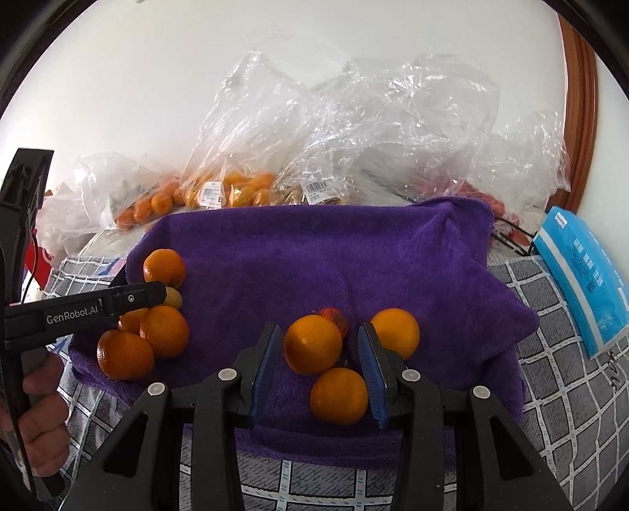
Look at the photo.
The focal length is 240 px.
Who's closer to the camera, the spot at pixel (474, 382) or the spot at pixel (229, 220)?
the spot at pixel (474, 382)

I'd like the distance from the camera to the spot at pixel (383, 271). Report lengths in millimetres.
It's about 206 millimetres away.

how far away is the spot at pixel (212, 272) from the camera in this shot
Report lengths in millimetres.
About 220 millimetres from the camera.

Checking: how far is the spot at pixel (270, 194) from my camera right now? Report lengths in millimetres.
Estimated at 276 millimetres.

